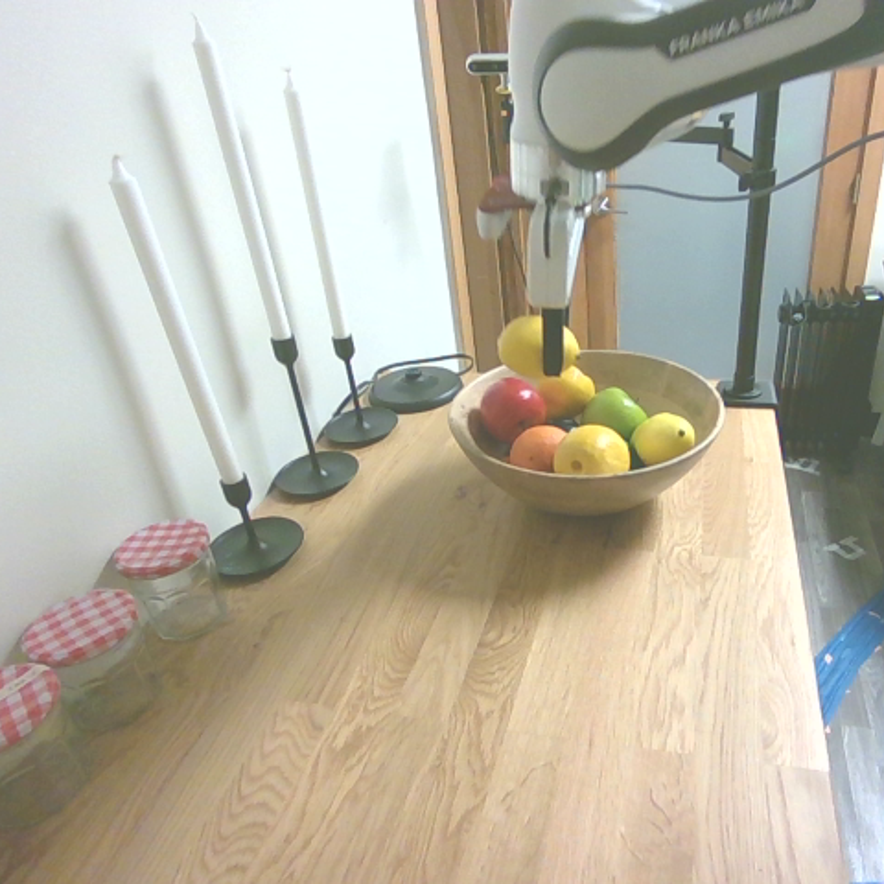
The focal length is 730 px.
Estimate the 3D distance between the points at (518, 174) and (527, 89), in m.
0.07
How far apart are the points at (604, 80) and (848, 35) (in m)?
0.15
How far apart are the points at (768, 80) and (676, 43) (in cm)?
6.2
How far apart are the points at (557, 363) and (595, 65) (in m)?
0.32
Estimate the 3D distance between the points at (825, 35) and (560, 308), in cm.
32.8
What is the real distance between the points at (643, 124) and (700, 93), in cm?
4.2
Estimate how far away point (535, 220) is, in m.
0.62
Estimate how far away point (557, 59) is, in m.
0.49
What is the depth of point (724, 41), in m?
0.45
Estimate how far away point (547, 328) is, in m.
0.72
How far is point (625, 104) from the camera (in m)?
0.49
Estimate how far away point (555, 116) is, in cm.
50.8
